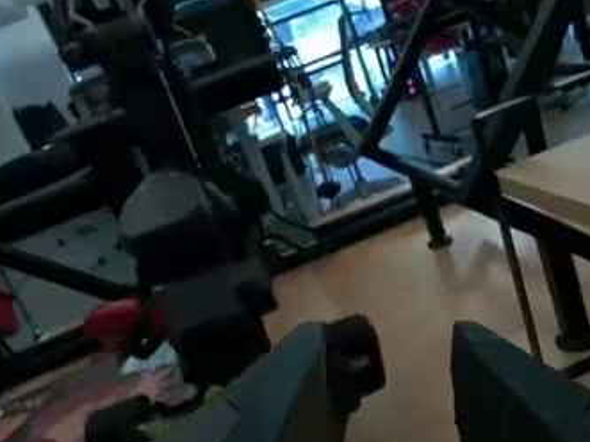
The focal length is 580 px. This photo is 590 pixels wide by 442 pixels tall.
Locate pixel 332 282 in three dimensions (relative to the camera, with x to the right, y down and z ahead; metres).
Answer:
(0.043, 0.070, 0.650)

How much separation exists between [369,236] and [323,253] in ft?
0.217

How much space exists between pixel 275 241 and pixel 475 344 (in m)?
0.679

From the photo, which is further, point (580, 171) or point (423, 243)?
point (423, 243)

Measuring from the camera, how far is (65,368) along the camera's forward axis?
0.718m

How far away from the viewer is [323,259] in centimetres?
73.7

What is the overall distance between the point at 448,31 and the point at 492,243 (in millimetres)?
229

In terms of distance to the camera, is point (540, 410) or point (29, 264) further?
point (29, 264)

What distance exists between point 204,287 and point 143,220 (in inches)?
2.44

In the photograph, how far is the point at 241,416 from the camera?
0.068m

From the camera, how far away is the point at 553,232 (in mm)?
360

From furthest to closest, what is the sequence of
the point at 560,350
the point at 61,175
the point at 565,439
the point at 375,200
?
the point at 61,175, the point at 375,200, the point at 560,350, the point at 565,439

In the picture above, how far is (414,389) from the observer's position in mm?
402

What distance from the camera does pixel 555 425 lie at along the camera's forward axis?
6.4 cm

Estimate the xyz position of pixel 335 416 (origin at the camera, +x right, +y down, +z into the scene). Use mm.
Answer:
(26, 122, 355)

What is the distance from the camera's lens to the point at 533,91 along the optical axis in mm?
334

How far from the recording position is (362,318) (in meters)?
0.367

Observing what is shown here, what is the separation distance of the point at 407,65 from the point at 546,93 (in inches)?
11.47

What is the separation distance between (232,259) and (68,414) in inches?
12.58

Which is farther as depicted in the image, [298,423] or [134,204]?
[134,204]

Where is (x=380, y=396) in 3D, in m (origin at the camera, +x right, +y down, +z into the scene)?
(0.062, 0.127, 0.412)

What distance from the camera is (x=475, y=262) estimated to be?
0.562m

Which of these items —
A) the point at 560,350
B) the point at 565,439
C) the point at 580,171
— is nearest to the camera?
the point at 565,439
